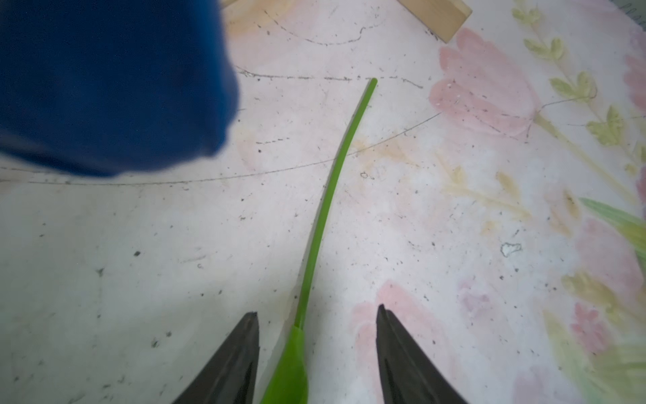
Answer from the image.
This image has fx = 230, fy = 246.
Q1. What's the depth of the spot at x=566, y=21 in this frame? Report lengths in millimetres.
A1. 245 millimetres

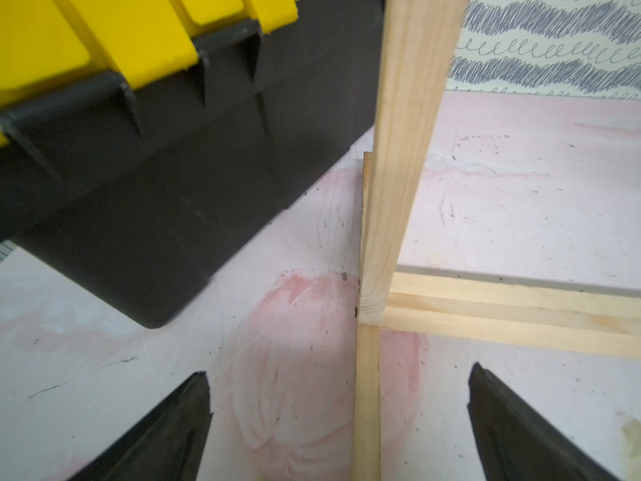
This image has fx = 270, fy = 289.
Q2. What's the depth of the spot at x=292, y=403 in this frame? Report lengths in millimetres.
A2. 142 millimetres

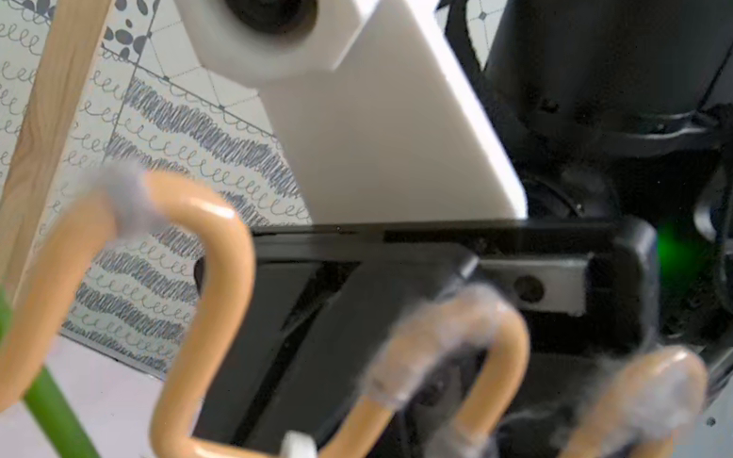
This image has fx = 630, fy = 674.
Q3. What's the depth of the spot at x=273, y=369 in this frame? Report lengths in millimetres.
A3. 121 millimetres

